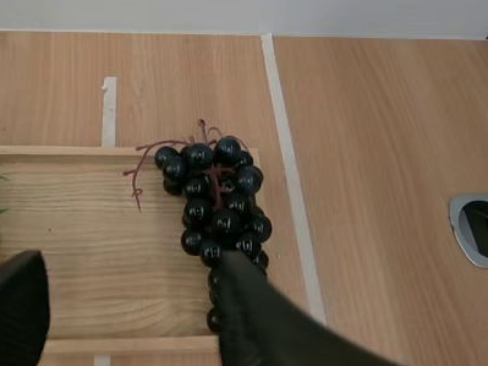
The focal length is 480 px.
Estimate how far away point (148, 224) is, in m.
0.385
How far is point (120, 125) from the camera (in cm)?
44.0
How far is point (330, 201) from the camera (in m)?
0.417
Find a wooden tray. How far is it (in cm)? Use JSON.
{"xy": [129, 294], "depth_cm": 35.6}
